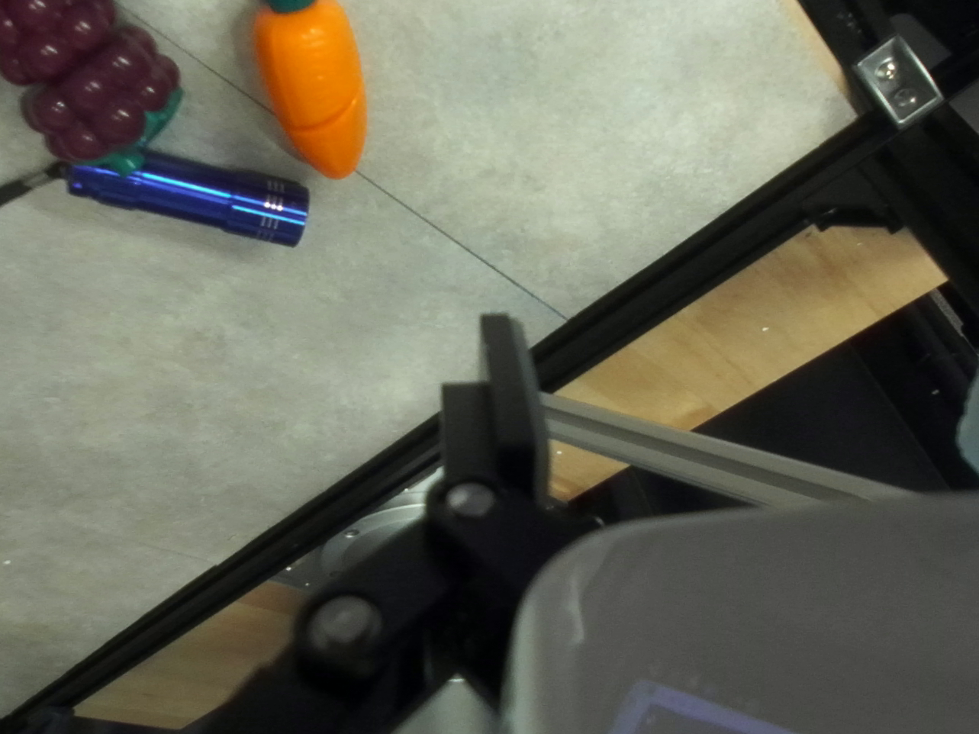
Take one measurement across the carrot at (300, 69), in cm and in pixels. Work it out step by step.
True size ≈ 3.2 cm
Edges: (263, 80), (357, 53)
Size in the image = sqrt((357 - 263)^2 + (80 - 53)^2) = 98 px
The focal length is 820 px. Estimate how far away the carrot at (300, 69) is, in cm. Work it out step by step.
Depth = focal length * true size / size in the image = 820 * 3.2 / 98 = 26.8 cm
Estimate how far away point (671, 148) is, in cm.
35.3
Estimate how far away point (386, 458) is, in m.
0.49
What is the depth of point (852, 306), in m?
0.45
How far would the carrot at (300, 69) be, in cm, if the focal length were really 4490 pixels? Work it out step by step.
Depth = focal length * true size / size in the image = 4490 * 3.2 / 98 = 146.6 cm
